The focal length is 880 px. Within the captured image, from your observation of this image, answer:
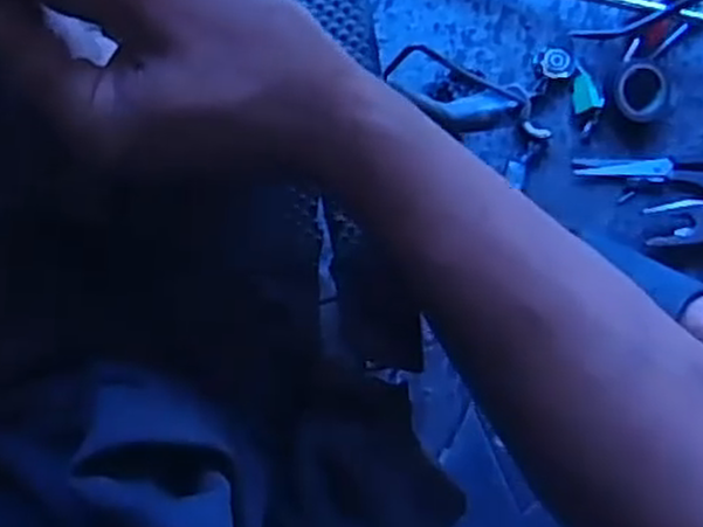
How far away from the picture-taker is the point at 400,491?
35.6cm

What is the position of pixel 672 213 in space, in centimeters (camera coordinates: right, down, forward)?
(23.5, -3.8, 65.8)

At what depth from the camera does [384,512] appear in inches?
13.67

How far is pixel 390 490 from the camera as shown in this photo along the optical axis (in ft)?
1.15

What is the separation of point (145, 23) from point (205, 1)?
0.02 m

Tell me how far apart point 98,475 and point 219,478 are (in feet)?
0.12

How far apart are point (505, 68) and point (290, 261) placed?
38.4cm

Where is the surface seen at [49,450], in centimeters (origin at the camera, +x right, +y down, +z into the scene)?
(-10.6, 6.5, 31.3)

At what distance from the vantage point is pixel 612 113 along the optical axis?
0.68 metres

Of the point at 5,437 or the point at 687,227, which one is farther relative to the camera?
the point at 687,227

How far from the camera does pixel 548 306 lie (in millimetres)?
308

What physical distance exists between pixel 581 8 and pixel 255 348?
0.47 metres

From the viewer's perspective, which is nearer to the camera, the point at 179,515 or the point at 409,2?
the point at 179,515

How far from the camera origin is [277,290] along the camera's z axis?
0.35 m

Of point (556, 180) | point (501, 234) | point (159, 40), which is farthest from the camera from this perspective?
point (556, 180)

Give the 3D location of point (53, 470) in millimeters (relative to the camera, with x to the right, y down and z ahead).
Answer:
(-103, 71, 309)

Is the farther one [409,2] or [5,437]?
[409,2]

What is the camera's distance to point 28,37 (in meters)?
0.28

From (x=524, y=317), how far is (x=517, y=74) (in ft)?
1.35

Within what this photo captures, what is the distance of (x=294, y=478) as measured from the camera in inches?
13.23

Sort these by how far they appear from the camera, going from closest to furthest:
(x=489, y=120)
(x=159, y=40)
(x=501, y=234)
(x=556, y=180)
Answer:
1. (x=159, y=40)
2. (x=501, y=234)
3. (x=489, y=120)
4. (x=556, y=180)

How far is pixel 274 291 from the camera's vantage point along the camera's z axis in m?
0.35

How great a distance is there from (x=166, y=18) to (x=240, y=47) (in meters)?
0.02
